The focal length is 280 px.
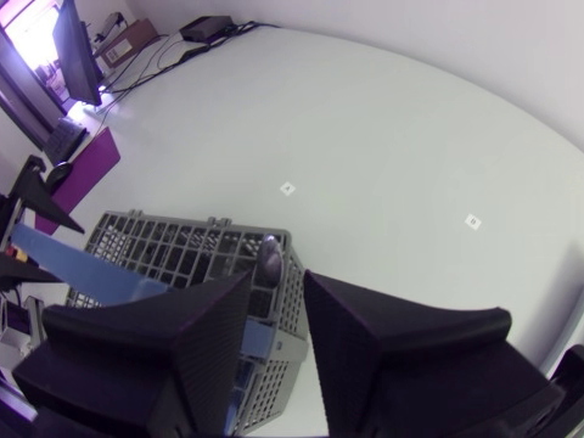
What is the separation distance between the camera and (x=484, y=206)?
270 mm

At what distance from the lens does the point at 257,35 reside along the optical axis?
0.674m

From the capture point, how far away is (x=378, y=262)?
0.278 metres

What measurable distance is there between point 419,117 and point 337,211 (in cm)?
20.0

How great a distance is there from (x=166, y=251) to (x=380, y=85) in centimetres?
41.6

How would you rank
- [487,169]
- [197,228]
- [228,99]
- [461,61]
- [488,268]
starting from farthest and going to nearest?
[228,99], [461,61], [487,169], [488,268], [197,228]

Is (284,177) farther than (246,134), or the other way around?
(246,134)

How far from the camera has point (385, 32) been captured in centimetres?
45.1

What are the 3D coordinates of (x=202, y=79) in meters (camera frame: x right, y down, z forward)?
(-0.222, -0.347, 0.602)

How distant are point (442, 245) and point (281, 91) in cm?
38.2

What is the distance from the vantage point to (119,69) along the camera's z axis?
982mm

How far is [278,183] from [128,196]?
29.3 cm

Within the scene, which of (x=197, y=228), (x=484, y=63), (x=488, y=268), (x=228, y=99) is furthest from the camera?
(x=228, y=99)

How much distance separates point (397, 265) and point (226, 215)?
22.1cm

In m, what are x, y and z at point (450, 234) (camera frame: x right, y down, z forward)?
(0.175, 0.019, 0.269)

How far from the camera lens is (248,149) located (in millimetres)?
415

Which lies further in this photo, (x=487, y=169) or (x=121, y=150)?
(x=121, y=150)

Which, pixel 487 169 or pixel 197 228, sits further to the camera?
pixel 487 169

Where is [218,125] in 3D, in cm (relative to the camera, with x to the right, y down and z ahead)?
(-13.4, -16.9, 47.1)

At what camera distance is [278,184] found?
1.195ft

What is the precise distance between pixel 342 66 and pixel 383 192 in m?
0.308

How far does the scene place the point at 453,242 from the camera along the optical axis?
0.864ft

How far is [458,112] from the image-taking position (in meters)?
0.347
